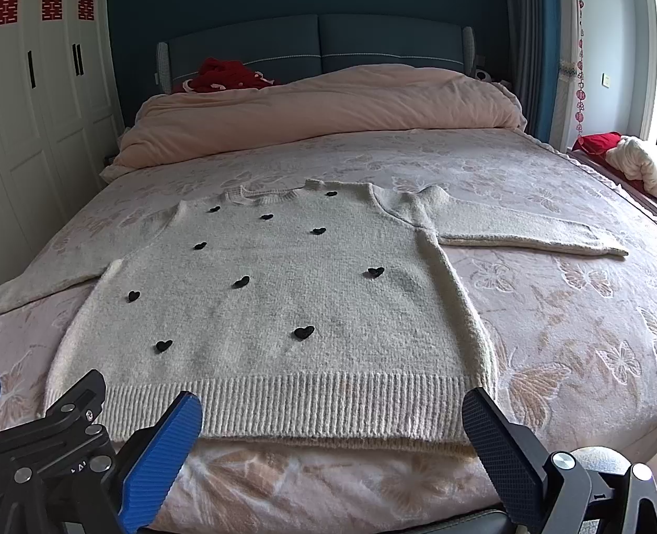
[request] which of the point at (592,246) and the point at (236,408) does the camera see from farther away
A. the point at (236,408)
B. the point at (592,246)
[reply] B. the point at (592,246)
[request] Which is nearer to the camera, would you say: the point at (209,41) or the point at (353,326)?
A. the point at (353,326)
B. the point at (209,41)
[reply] A. the point at (353,326)
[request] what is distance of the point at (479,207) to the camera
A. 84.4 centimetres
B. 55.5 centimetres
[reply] B. 55.5 centimetres
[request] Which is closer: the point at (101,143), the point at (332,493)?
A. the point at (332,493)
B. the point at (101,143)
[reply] A. the point at (332,493)
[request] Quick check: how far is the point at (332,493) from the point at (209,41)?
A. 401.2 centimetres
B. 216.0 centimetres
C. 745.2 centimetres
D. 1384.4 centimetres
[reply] B. 216.0 centimetres
